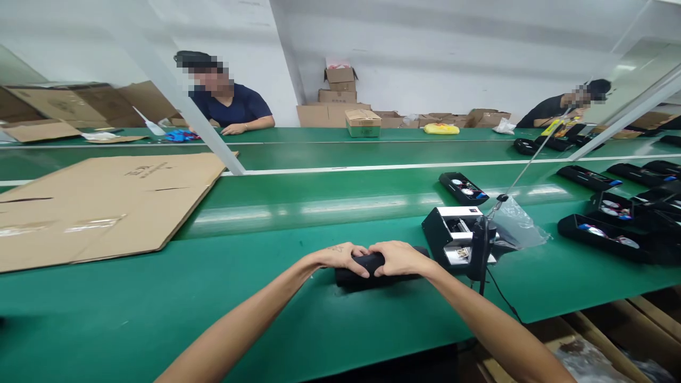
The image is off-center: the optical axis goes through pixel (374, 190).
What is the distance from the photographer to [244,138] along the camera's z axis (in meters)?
1.188

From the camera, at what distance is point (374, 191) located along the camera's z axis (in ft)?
2.353

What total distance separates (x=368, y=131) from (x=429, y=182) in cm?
69.9

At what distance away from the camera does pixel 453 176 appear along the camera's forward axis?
814 mm

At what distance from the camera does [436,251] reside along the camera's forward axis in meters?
0.468

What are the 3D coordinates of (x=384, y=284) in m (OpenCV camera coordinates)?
(0.025, 0.315, 0.423)

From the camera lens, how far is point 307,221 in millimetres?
567

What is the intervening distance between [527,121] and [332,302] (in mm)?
2763

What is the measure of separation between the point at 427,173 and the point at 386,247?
0.605 metres

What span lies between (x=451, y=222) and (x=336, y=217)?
0.371 metres

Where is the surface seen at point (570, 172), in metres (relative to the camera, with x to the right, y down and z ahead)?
(1.089, -0.137, 0.925)

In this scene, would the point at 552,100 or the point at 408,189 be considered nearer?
the point at 408,189

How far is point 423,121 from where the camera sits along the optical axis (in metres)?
2.724

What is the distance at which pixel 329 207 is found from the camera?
0.631 metres

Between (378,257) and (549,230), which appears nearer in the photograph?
(378,257)

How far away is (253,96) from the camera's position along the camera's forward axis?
1.205m

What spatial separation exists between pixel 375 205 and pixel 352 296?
0.359m

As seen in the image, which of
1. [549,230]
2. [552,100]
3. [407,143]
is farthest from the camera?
[552,100]

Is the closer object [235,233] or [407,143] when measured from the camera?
[235,233]

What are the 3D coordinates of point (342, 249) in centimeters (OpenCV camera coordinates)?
(-7.1, 17.4, 37.4)

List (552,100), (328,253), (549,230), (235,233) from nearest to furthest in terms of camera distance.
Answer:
1. (328,253)
2. (235,233)
3. (549,230)
4. (552,100)

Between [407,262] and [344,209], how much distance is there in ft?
1.199

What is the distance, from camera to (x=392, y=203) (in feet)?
2.183
